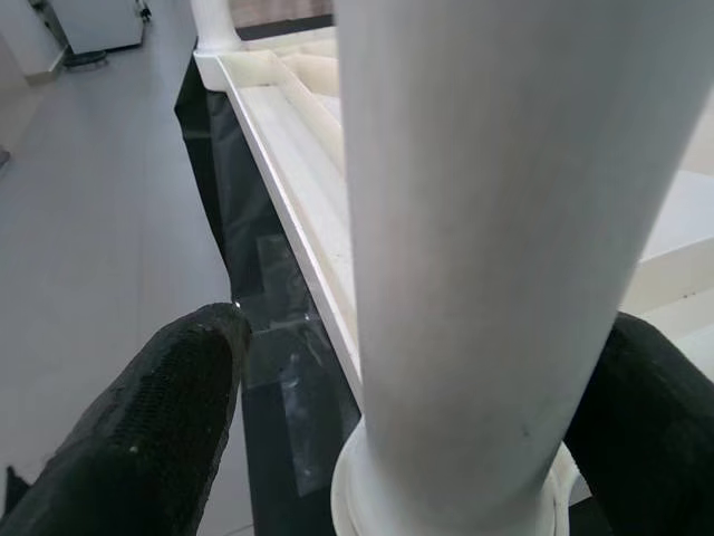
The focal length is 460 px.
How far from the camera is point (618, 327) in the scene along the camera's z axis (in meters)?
0.072

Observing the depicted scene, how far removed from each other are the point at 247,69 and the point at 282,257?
0.245 metres

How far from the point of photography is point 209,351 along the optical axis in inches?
3.00

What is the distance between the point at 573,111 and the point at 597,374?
1.96 inches

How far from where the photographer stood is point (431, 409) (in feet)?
0.202

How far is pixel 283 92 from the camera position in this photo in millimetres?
403

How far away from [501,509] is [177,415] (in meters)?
0.053

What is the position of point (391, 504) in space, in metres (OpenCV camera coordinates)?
(0.005, 0.042, 0.081)

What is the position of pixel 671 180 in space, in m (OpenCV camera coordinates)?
(0.031, -0.009, 0.046)

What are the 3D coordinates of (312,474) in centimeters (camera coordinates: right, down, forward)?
(-1.7, 7.1, 15.6)

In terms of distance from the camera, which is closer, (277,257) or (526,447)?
(526,447)

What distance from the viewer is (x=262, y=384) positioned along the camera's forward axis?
18.7 centimetres

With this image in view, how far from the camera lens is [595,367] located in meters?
0.071

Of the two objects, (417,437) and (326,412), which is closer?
(417,437)

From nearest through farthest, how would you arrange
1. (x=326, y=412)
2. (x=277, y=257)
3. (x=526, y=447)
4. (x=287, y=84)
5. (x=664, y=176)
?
(x=664, y=176)
(x=526, y=447)
(x=326, y=412)
(x=277, y=257)
(x=287, y=84)

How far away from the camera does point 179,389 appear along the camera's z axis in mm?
69

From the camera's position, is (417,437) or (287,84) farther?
(287,84)

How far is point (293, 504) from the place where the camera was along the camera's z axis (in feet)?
0.491

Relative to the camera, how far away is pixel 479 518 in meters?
0.074

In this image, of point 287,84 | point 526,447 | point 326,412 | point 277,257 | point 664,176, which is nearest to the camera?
point 664,176

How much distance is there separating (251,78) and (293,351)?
1.014 ft

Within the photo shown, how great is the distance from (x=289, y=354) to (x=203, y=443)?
0.423ft

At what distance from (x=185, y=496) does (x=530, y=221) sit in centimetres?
5.9
